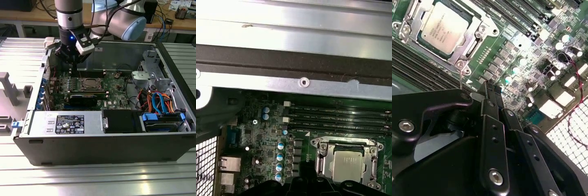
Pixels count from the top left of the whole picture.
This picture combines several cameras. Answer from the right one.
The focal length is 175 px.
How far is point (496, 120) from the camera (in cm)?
10.1
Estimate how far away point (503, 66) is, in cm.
20.9
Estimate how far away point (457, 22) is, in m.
0.18
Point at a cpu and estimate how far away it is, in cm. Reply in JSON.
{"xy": [441, 26], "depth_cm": 18.3}
